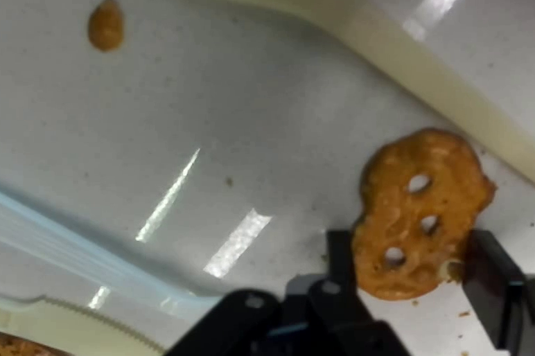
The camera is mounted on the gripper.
Please, the length of the pretzel located at (x=432, y=154) (centimeters)?
Around 5.9 centimetres.

For this image, determine the depth of the pretzel located at (x=432, y=154). Answer in centimeters.
Around 15.1 centimetres.

Exceeds 7 centimetres in width: the pretzel located at (x=432, y=154)? (Y/N)
N.

